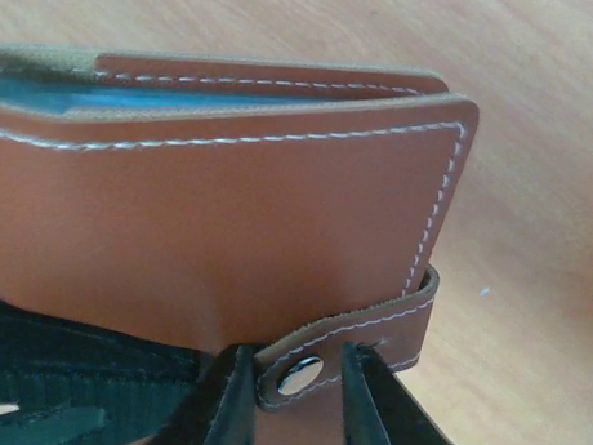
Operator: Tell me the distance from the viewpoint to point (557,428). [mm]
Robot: The z-distance from the camera to point (557,428) is 323 mm.
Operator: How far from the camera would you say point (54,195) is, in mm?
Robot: By my estimate, point (54,195) is 63 mm from the camera.
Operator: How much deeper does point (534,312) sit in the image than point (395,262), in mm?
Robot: Compared with point (395,262), point (534,312) is farther from the lens by 249 mm.
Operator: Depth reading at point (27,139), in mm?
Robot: The distance from the camera to point (27,139) is 57 mm.
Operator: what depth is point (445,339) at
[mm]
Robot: The camera's distance to point (445,339) comes out to 337 mm.
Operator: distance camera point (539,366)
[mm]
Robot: Seen from the camera, point (539,366) lies at a depth of 332 mm.
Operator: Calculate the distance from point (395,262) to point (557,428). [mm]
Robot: Measured point to point, point (395,262) and point (557,428) are 300 mm apart.
